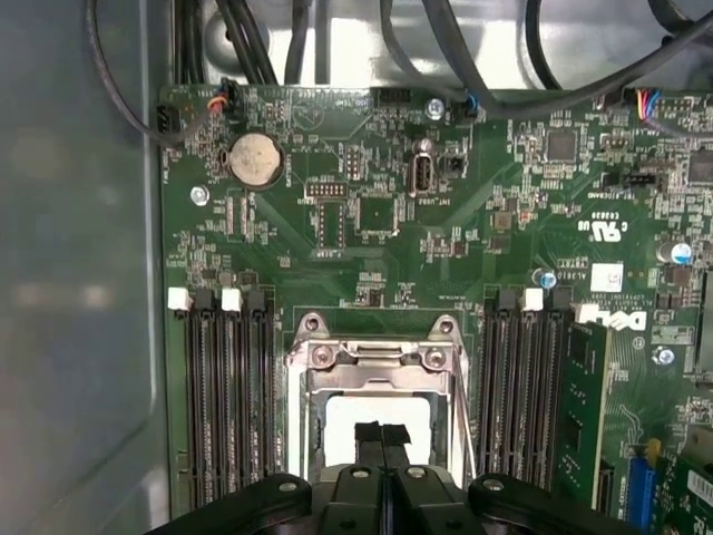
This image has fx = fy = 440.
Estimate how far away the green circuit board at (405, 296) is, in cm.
18.8
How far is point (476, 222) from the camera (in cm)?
18.3
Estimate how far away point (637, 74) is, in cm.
16.4
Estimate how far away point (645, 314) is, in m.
0.19
